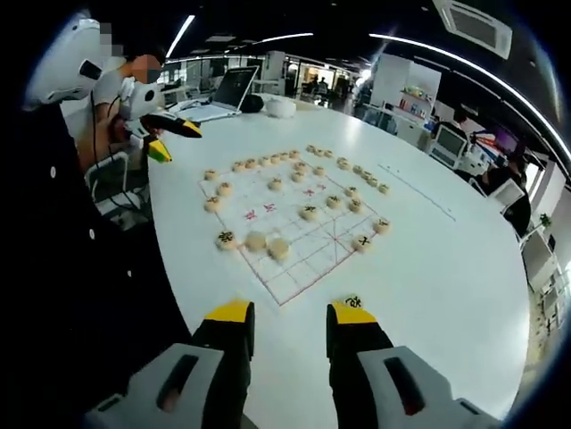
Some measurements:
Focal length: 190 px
how far is the laptop located at (227, 89) from the white bowl located at (281, 108) in real life
Give it in cm. Roughly is fine. Just the number. 35
From the board located at (288, 273), how far is pixel (244, 163)? Give it in cm. Roughly is fine. Just the number. 26
Relative to the camera, is the laptop located at (227, 89) nearer than the board located at (288, 273)? no
camera distance: the white bowl located at (281, 108) less than pixel (267, 136)? no
For the log: distance between pixel (278, 313) and pixel (304, 269)? Give it in cm. Roughly is fine. Just the number. 7
Estimate the distance between the camera and pixel (244, 163). Give it in cm. Roughly is fine. Just the number. 38
What is the depth value of pixel (304, 269)? Give it in cm. Roughly is fine. Just the number. 23
